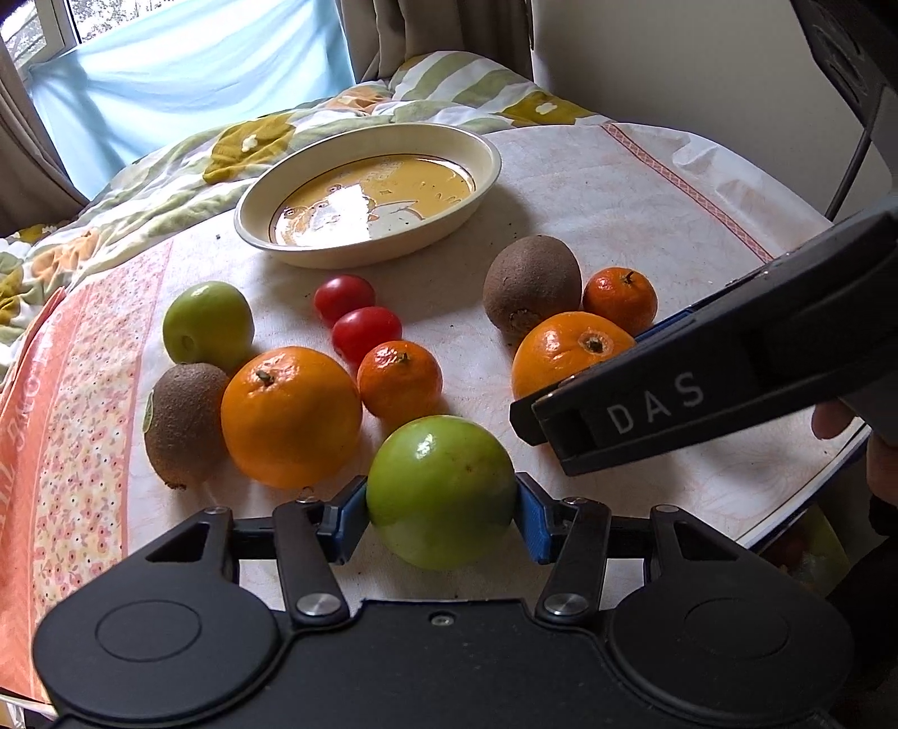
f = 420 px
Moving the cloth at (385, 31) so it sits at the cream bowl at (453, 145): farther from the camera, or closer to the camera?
closer
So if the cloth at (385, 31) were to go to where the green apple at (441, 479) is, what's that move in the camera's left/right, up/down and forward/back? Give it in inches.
6.5 right, then 41.8 down, then 29.7 back
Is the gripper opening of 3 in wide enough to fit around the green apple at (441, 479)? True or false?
True
